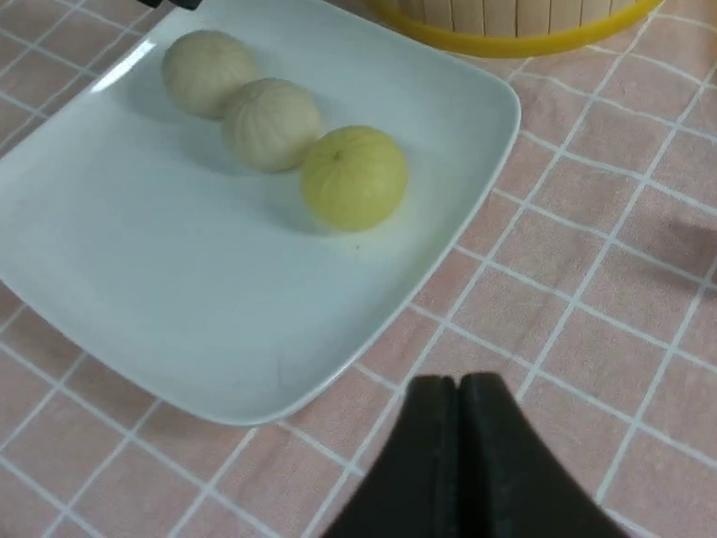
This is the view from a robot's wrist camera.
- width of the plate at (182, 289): 9.5in
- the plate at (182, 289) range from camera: 16.6in
